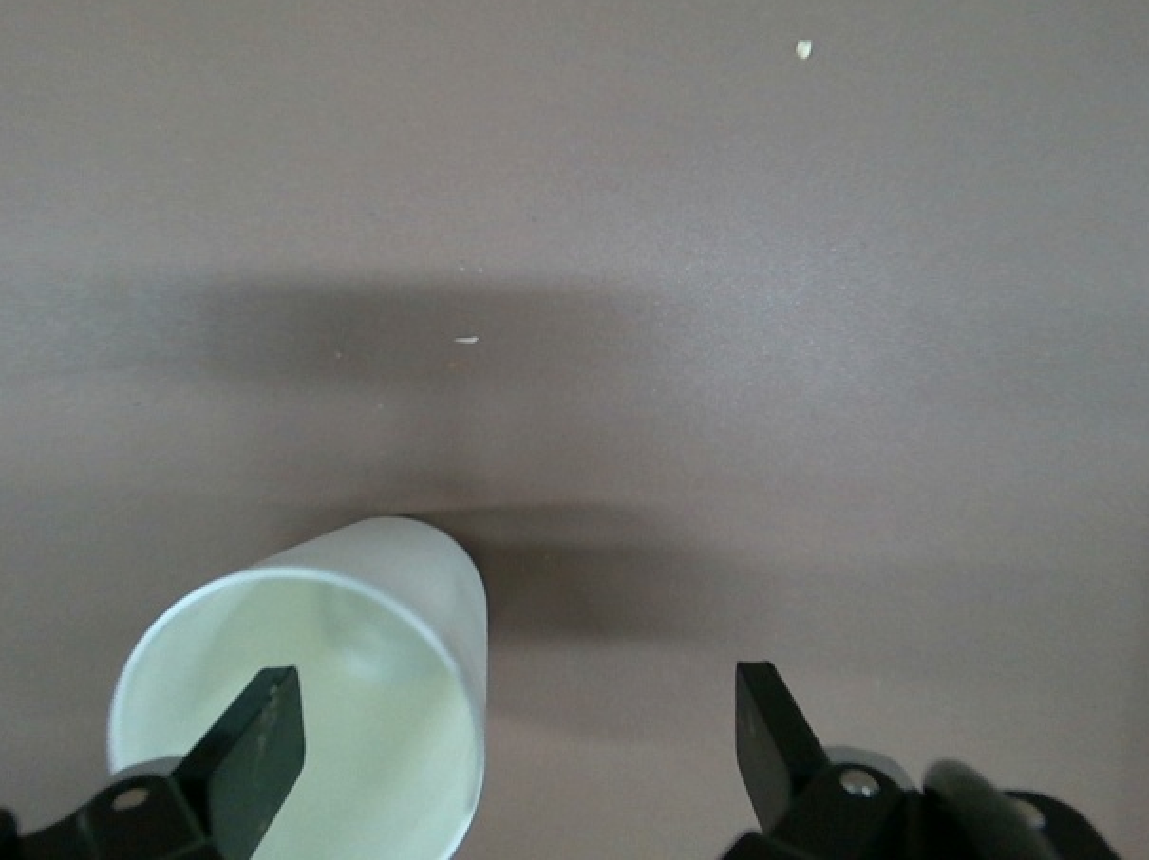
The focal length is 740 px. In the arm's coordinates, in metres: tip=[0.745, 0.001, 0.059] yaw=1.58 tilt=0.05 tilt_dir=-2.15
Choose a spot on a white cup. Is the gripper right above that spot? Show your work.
White cup: at (413, 750)
Going straight down, the gripper lands at: (538, 586)
Gap right in the picture ≈ -0.031 m
Gap up in the picture ≈ -0.033 m
Picture right, in the arm's axes = (cos(yaw), sin(yaw)) = (cos(1.58), sin(1.58)) = (-0.009, 1.000)
Picture up, in the arm's axes = (-sin(yaw), cos(yaw)) = (-1.000, -0.009)
Move = gap right · picture right + gap up · picture up = -0.031 · (-0.009, 1.000) + (-0.033) · (-1.000, -0.009) = (0.033, -0.031) m
Goal = tip + move = (0.745, 0.001) + (0.033, -0.031) = (0.778, -0.030) m
Length of the move = √(0.033² + (-0.031)²) = 0.045 m
Lined up (within 0.02 m)? 0.045 ≥ 0.02, so no
